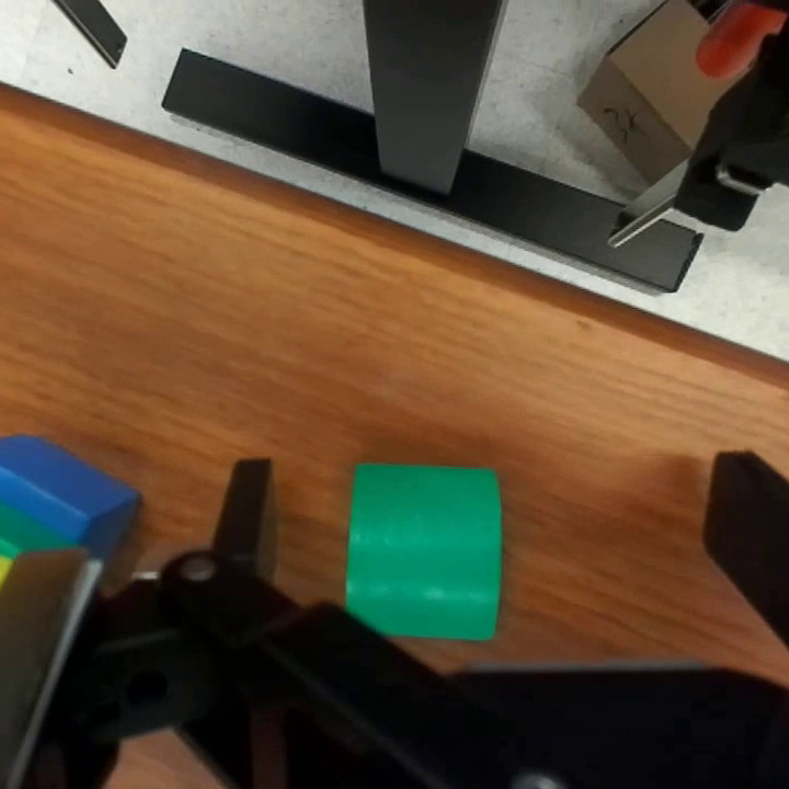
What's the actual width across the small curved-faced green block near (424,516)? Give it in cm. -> Around 2.8 cm.
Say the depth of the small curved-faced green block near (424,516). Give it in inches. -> Around 5.9 in.
